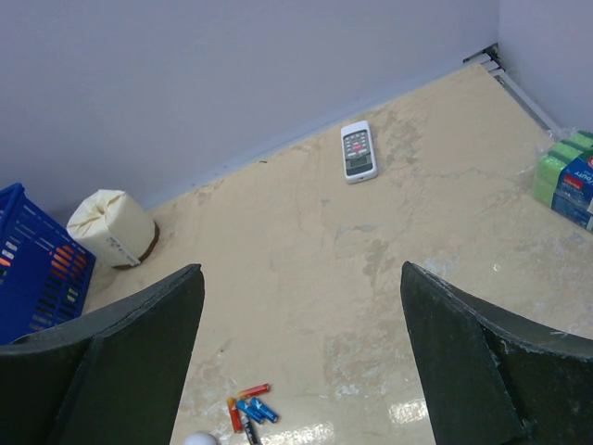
> Depth comparison between pixel (442, 169) and pixel (241, 89): which is farther?
A) pixel (442, 169)
B) pixel (241, 89)
B
> From the camera, how far is pixel (436, 80)?
A) 6.4 inches
B) 26.3 inches
C) 3.1 inches
D) 12.9 inches
B
> Is pixel (188, 329) more in the foreground than pixel (288, 249)?
A) No
B) Yes
B
> Give the depth of pixel (164, 400) relative to the camera.
A) 4.3 inches
B) 8.3 inches
C) 2.2 inches
A
> What's the camera's distance to pixel (177, 84)?
A) 25.3 inches
B) 44.6 inches
A
